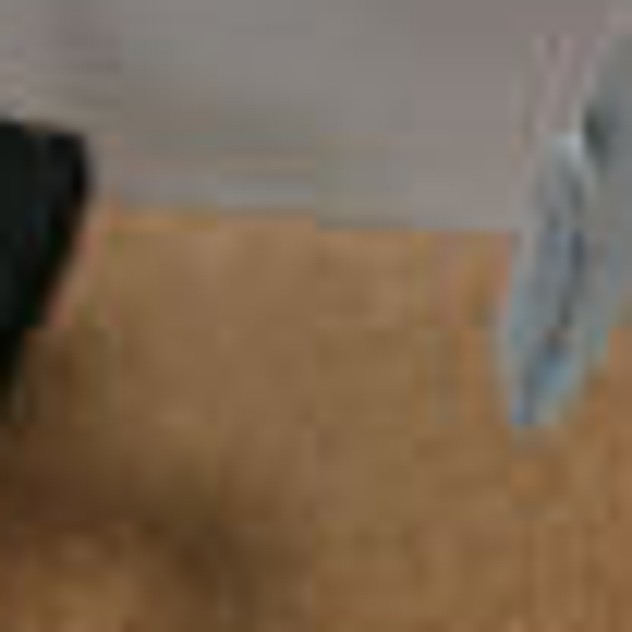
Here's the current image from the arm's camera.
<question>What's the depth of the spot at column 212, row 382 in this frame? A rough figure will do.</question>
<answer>45 cm</answer>
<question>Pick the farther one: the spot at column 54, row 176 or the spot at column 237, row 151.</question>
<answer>the spot at column 237, row 151</answer>
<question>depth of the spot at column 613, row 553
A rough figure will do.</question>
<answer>40 cm</answer>
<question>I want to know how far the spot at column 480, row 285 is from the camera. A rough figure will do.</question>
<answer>48 cm</answer>
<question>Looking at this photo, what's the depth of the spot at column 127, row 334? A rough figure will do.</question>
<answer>47 cm</answer>
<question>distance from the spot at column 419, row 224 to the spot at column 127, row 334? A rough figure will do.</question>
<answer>12 cm</answer>
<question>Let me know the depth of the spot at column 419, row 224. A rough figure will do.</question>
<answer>51 cm</answer>
